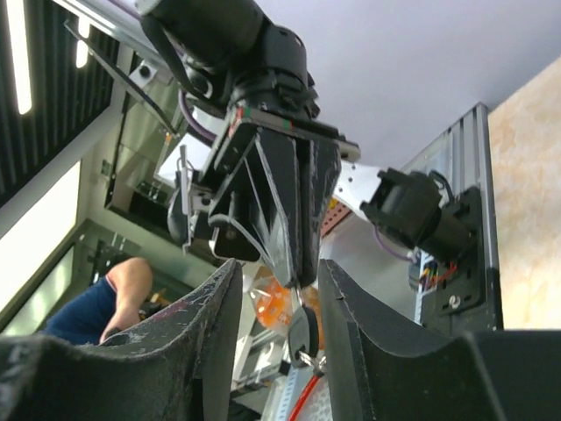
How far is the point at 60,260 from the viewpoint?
4.399 m

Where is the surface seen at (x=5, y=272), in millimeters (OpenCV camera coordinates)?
(-2648, 597, 3694)

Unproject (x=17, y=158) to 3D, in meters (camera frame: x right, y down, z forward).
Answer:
(-2.192, -0.434, 3.197)

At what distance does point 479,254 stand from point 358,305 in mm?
437

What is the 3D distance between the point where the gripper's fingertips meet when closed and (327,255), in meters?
0.836

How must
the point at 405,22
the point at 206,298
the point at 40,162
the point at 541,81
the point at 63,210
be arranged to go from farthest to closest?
the point at 63,210 > the point at 40,162 > the point at 405,22 > the point at 541,81 > the point at 206,298

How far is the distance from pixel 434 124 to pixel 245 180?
616 mm

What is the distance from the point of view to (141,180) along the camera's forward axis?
13.963 ft

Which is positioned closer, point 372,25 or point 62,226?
point 372,25

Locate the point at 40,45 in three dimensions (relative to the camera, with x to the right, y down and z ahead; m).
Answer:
(-1.726, -1.190, 2.764)

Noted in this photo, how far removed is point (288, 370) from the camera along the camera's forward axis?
0.802 metres

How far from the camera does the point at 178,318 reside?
0.087 m

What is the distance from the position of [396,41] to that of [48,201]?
155.05 inches

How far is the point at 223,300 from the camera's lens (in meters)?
0.100

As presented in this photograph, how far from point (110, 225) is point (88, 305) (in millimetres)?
3523

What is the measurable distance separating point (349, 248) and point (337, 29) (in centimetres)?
45.9

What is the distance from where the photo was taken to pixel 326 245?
1021 mm

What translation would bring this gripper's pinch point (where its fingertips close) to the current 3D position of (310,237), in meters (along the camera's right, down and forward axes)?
(0.013, -0.009, 0.026)

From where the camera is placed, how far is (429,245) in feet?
1.590

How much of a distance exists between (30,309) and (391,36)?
16.144ft

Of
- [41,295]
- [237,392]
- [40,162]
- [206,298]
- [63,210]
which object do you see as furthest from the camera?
[41,295]

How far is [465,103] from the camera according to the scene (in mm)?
684

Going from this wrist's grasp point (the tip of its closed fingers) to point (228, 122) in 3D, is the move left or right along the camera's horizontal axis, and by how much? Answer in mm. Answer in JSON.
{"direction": "left", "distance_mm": 30}

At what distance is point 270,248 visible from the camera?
189 mm

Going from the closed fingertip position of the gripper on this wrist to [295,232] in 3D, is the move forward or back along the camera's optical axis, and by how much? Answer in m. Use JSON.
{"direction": "forward", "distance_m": 0.024}

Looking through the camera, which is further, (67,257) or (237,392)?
(67,257)

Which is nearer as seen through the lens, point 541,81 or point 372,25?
point 541,81
